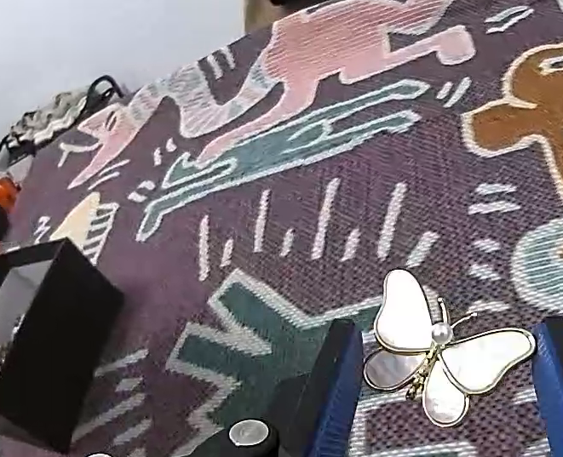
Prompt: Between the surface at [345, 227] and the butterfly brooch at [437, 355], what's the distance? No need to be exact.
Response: 0.17 m

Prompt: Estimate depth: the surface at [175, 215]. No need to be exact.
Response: 0.39 m

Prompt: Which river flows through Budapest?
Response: The Danube flows through Budapest.

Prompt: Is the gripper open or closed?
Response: It's open

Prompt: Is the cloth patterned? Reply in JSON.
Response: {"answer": "yes"}

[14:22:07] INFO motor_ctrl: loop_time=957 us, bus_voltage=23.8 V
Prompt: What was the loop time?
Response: 957 us

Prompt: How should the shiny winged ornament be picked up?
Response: Grip it gently by its edges so the thin wings and antennae don't bend or get scratched.

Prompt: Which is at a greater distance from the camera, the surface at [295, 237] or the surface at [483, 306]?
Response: the surface at [295, 237]

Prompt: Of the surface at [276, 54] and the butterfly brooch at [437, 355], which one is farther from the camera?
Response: the surface at [276, 54]

